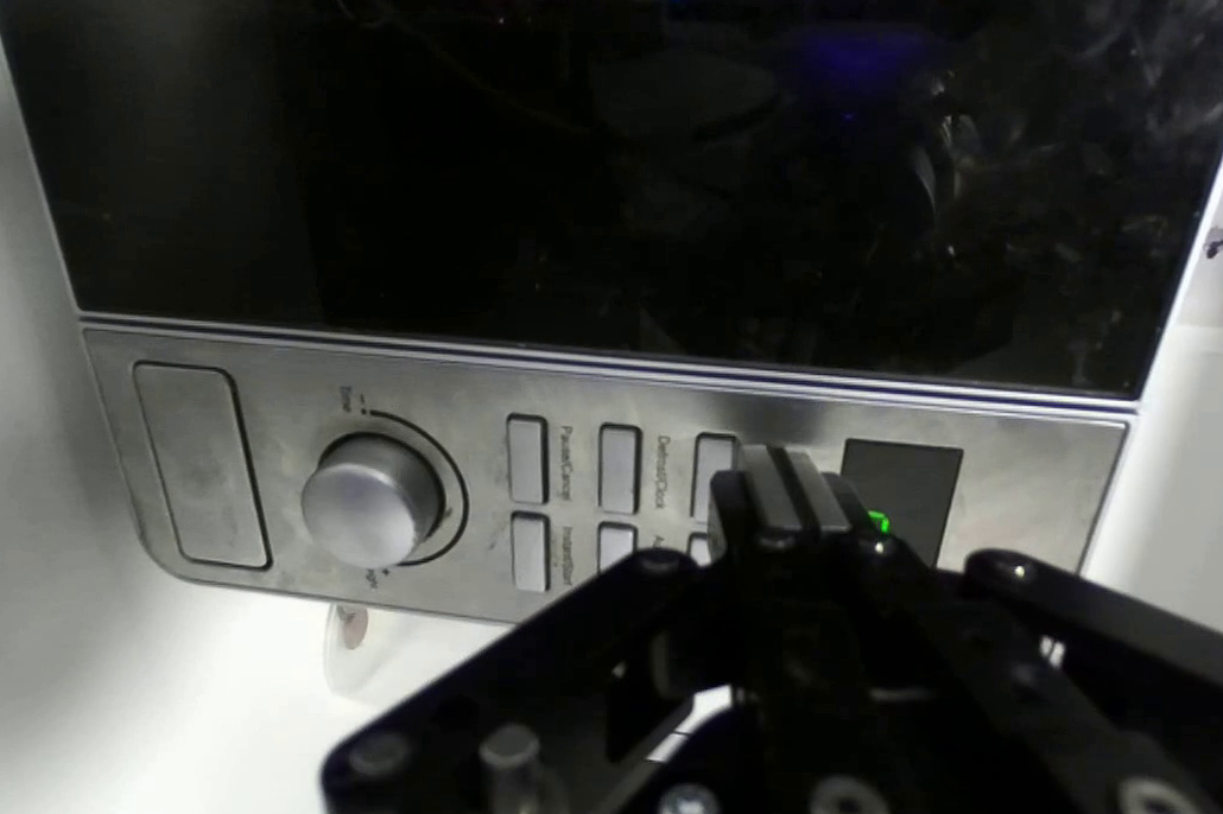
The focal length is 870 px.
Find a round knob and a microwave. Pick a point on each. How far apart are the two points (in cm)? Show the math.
Round knob: pixel (374, 487), depth ≈ 19.5 cm
Microwave: pixel (521, 237), depth ≈ 17.7 cm
Difference in the image plane ≈ 6.3 cm
Depth difference = 19.5 - 17.7 = 1.8 cm
Straight-line distance = sqrt(difference in the image plane^2 + depth difference^2) = sqrt(6.3^2 + 1.8^2) = 6.6 cm
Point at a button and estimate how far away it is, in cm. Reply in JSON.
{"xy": [616, 436], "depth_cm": 19.2}
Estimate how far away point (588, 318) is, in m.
0.182
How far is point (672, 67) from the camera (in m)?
0.158
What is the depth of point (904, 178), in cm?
15.9
